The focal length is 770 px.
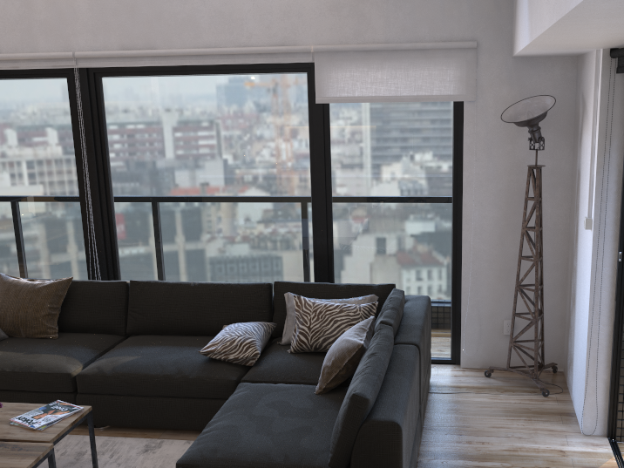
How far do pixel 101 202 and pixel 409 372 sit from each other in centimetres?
292

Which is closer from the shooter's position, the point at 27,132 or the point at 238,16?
the point at 238,16

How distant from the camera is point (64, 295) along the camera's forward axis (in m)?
5.10

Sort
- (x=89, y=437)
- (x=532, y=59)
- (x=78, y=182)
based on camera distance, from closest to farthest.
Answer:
(x=89, y=437) → (x=532, y=59) → (x=78, y=182)

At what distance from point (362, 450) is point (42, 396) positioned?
2.24 m

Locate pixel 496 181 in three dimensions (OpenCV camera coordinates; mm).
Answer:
(1189, -338, 4946)

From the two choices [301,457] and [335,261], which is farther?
[335,261]

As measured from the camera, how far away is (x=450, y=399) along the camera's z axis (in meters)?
4.69

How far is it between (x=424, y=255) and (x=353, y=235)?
507 millimetres

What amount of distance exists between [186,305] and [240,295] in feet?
1.16

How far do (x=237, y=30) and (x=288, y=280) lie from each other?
1697 mm

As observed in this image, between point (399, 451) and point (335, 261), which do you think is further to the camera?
point (335, 261)

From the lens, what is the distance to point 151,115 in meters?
5.43

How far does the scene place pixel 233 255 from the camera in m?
5.50

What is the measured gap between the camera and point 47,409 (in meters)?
3.89

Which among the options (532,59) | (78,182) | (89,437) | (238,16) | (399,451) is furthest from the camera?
(78,182)

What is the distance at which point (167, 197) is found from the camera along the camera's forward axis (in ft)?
18.1

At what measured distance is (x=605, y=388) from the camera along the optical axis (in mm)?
4055

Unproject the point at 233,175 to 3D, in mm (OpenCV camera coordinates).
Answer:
(-539, -399, 5393)

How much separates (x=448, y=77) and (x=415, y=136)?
441mm

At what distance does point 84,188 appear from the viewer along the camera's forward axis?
560 centimetres

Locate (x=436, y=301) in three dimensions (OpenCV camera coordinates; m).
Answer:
(0.85, 0.46, 5.26)

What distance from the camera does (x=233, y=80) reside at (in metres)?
5.27
